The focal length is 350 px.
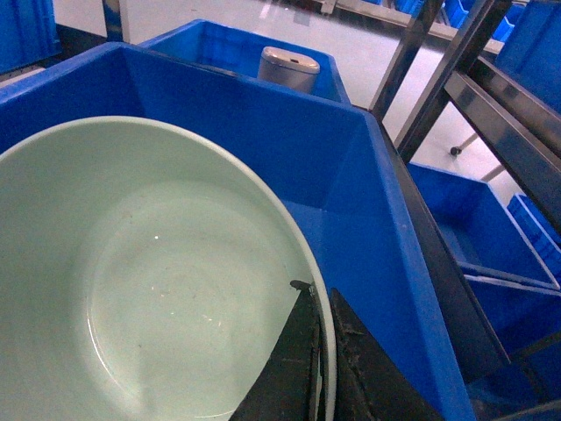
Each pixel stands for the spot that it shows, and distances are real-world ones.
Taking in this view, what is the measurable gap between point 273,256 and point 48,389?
92 millimetres

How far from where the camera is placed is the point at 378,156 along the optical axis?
38.3cm

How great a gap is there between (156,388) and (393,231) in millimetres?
215

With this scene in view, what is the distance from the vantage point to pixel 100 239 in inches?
4.97

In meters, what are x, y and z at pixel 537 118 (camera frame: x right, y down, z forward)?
(0.390, -0.155, 0.544)

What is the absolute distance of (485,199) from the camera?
1.208 m

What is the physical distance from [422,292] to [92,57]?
0.422 metres

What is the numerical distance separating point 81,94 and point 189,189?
349mm

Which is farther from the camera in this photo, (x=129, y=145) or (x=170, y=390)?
(x=170, y=390)

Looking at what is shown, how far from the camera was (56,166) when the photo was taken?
0.326 feet

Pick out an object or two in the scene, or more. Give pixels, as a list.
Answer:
- large blue plastic crate (351, 175)

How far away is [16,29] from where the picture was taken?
2.304 ft

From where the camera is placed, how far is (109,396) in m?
0.124

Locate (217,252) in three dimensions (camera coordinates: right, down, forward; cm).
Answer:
(-2.4, 1.2, 12.2)

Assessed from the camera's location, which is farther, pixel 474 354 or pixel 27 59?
pixel 27 59

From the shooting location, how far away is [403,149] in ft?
2.972

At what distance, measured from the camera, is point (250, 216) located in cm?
11.0

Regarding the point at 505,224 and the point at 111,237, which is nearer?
the point at 111,237
